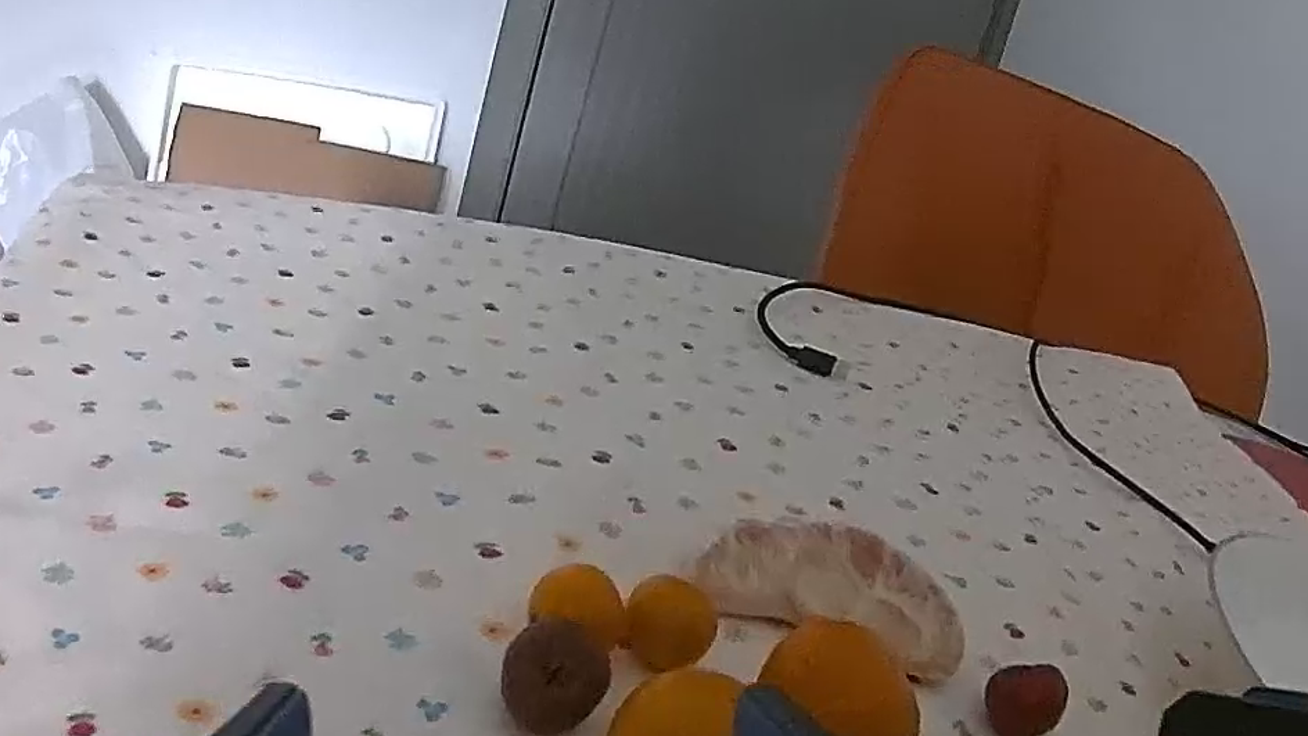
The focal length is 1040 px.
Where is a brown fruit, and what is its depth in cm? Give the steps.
Location: (556, 674)
Opposite edges: (511, 717), (590, 638)
Apparent span = √((590 - 511)² + (717 - 638)²) = 112 px
Actual span ≈ 2.6 cm
Distance = focal length × actual span / apparent span = 1040 × 2.6 / 112 = 24.1 cm
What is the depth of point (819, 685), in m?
0.23
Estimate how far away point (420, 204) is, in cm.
169.8
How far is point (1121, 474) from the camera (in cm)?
46.8
